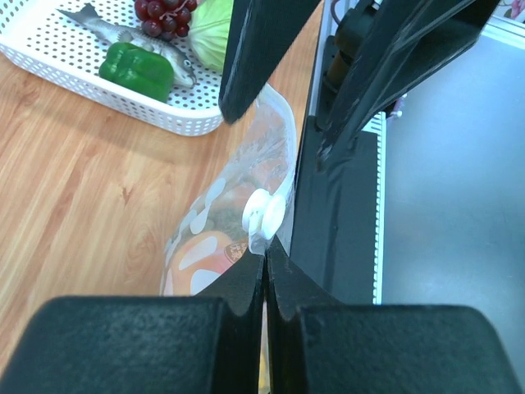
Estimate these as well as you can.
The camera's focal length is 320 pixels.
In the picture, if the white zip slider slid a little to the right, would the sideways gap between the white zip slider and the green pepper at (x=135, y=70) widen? Yes
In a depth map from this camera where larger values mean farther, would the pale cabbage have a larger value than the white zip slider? Yes
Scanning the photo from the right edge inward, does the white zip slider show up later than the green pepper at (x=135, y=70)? No
